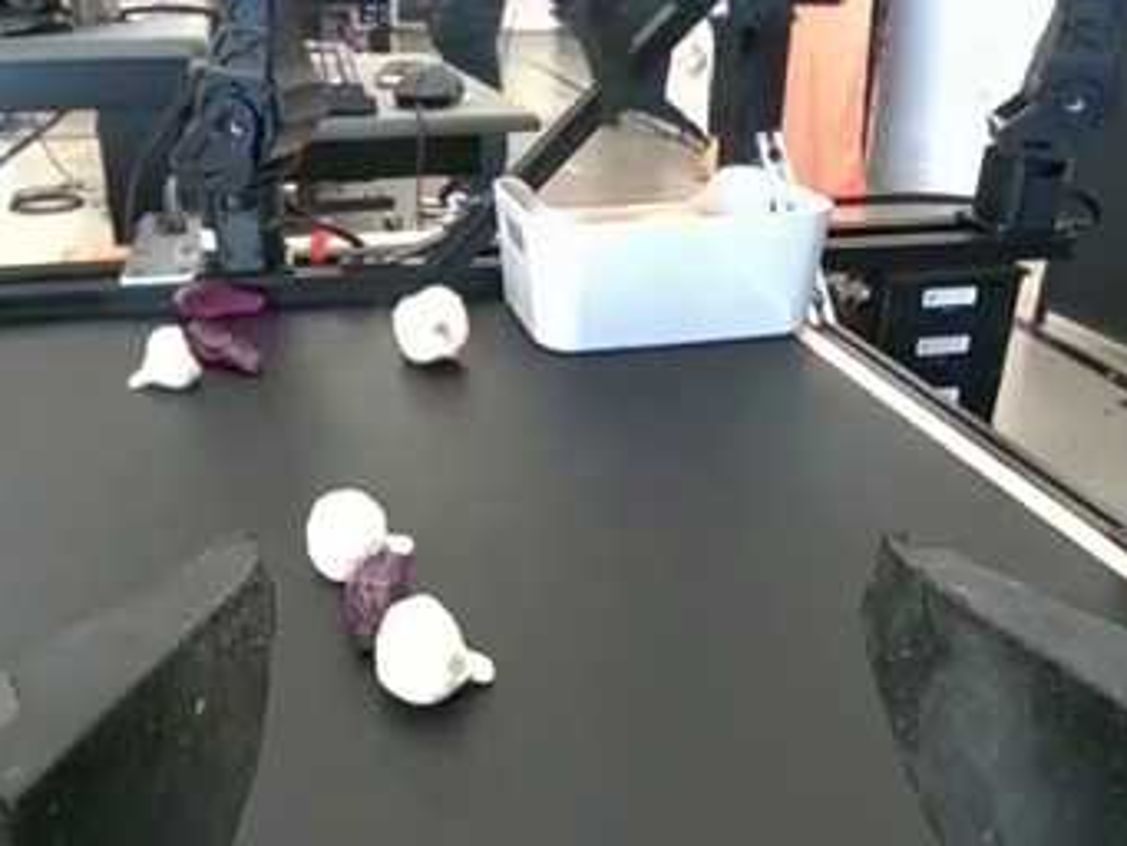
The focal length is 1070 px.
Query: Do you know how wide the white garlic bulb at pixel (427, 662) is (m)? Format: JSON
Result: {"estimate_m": 0.029}
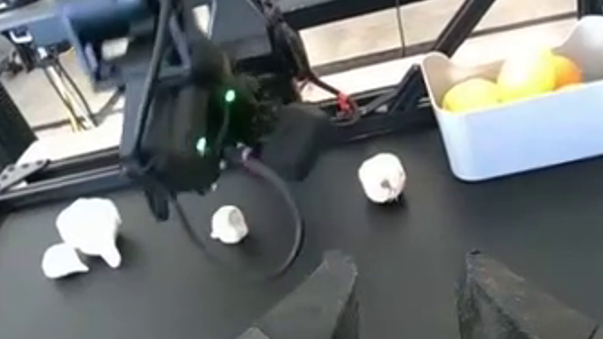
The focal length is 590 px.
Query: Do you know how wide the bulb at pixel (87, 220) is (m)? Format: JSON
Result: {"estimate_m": 0.055}
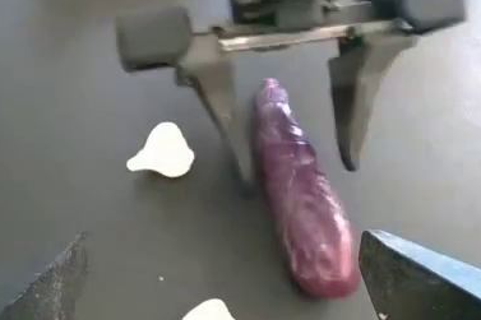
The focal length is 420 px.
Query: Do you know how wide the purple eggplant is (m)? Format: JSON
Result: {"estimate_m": 0.034}
